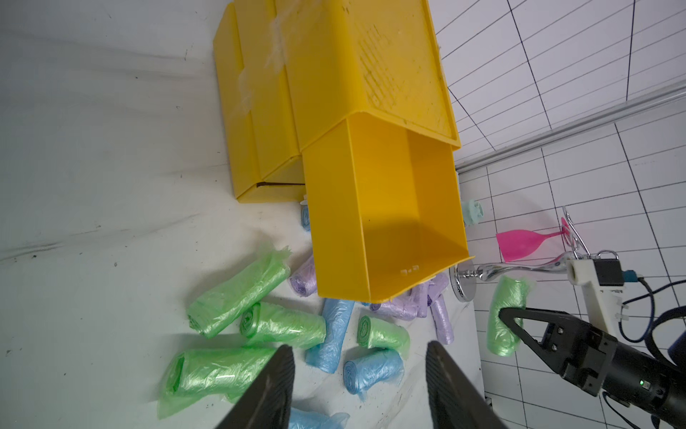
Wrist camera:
Input: Judge whether the surface at (477,348) lies more than 1m away from the camera.
Output: No.
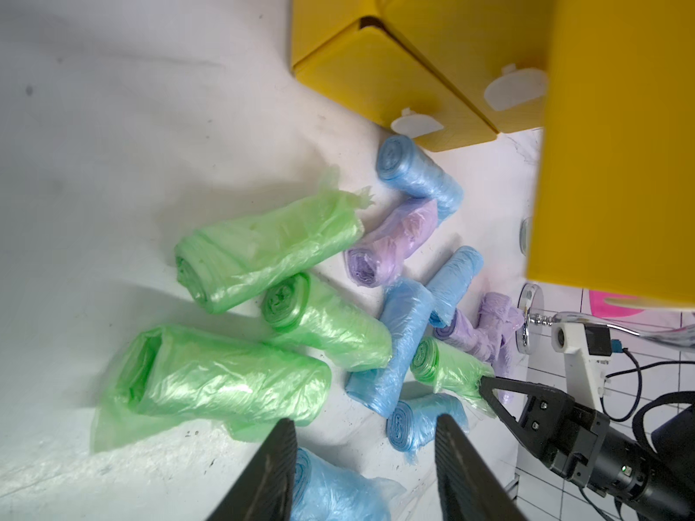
Input: Judge whether the surface at (21,199) lies more than 0.2m away from the camera.
Output: No.
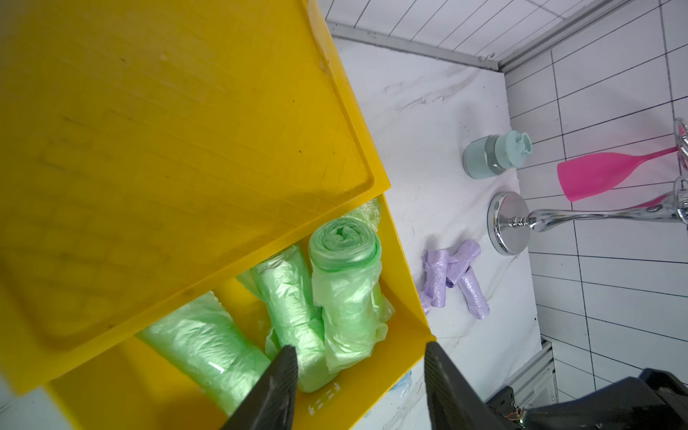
Input: Judge whether the surface at (389,378) lies more than 0.1m away from the camera.
Output: Yes.
